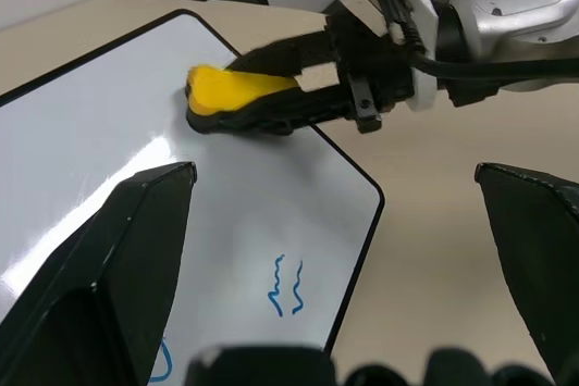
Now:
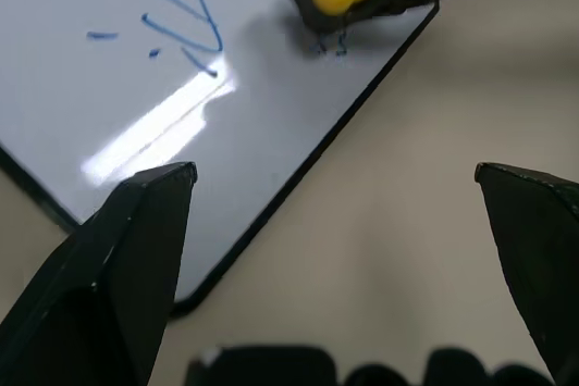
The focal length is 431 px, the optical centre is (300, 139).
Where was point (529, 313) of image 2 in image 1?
on the gripper
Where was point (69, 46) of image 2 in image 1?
out of view
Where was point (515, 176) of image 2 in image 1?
on the gripper
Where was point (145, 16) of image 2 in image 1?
hidden
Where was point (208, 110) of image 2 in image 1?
out of view
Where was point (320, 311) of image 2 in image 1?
out of view
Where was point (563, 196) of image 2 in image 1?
on the gripper
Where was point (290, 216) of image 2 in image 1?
out of view
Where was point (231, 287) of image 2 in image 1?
out of view
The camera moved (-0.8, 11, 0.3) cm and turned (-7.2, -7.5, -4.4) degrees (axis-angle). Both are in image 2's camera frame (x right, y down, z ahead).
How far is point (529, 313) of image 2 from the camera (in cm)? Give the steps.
In image 1: it moves with the camera, so can't triangulate
Depth by eye: about 7.9 cm
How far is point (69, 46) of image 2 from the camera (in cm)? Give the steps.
In image 1: out of view, so can't triangulate
Depth by eye: about 16.3 cm
